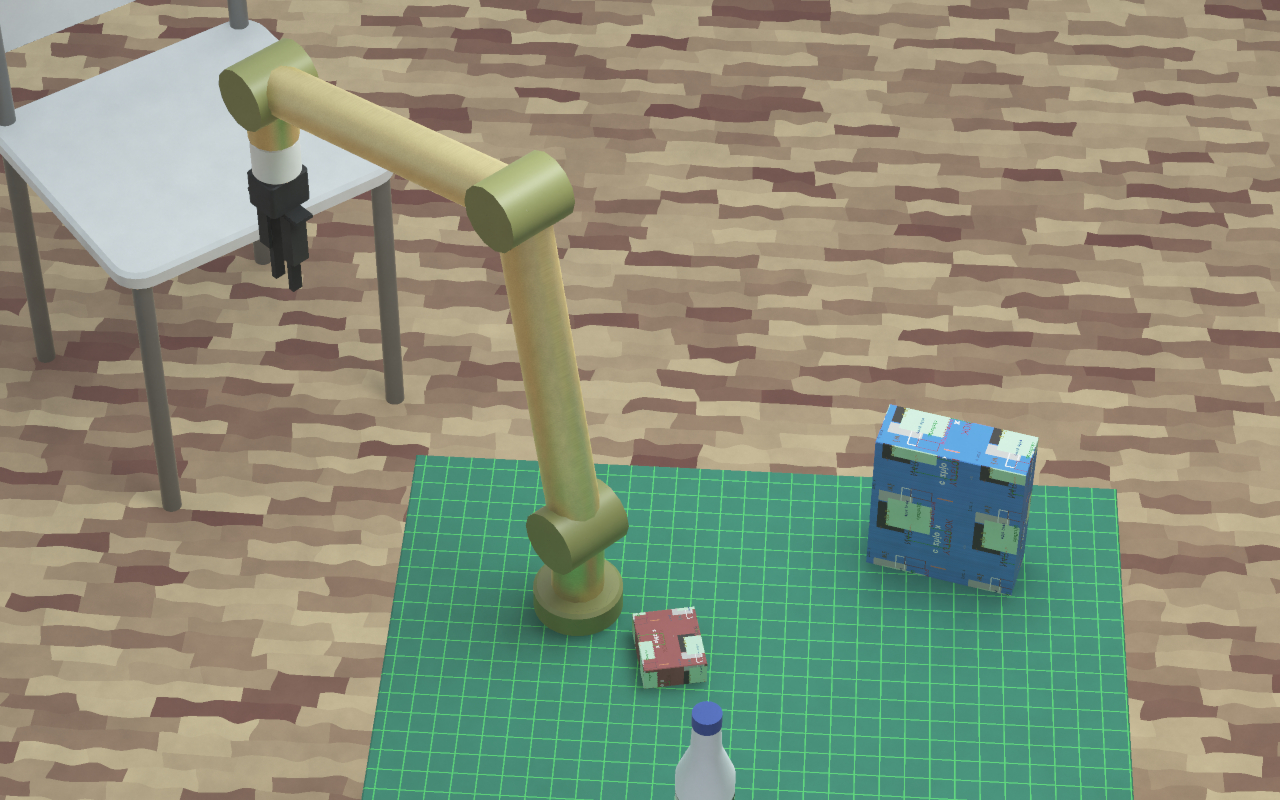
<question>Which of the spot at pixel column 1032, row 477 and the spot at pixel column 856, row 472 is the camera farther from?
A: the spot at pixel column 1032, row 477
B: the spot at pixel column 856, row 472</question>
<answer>B: the spot at pixel column 856, row 472</answer>
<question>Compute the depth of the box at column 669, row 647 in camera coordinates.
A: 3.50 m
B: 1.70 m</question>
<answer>A: 3.50 m</answer>
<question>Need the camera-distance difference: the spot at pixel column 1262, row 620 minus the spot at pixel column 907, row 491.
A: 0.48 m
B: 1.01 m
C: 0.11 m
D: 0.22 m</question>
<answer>B: 1.01 m</answer>
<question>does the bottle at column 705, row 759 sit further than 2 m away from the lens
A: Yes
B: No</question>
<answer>A: Yes</answer>
